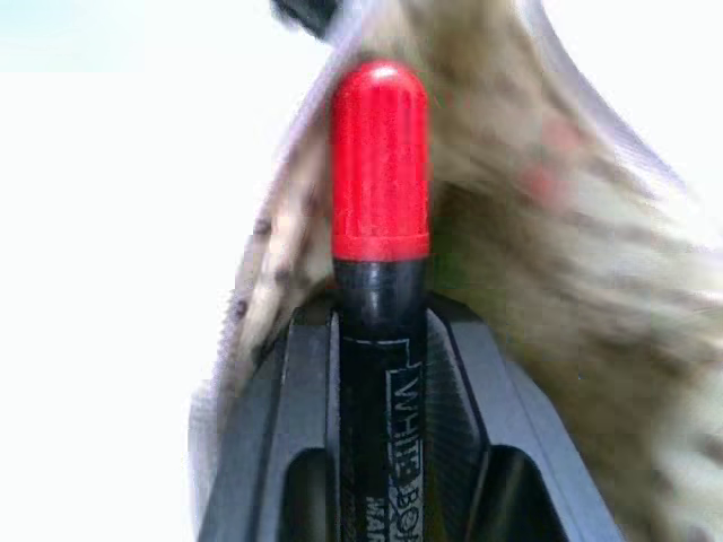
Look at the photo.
Operator: How far off is the marker seen at (380, 157) from whoever took this picture? Report lengths in cm. Digits only.
Robot: 8.2
Operator: Estimate, in the real 3D scene, the distance from pixel (341, 297) to the marker seen at (380, 157). Report lengths in cm. Digits only.
Robot: 2.7
Operator: How far does the camera sit from pixel (322, 261)? Report lengths in cm. Digits only.
Robot: 9.7
Operator: Please determine how far apart pixel (638, 307) and pixel (695, 341) are. Report lengths in cm. Digits only.
Robot: 1.0
Operator: What depth does the camera see pixel (360, 435) at? Report lengths in cm. Digits only.
Robot: 8.6
Operator: I'd like the distance from the camera to pixel (507, 480). Report lengths in cm. Digits only.
Robot: 6.0
Operator: What distance is pixel (695, 341) from the camera at? Report lengths in cm. Digits only.
Robot: 7.5
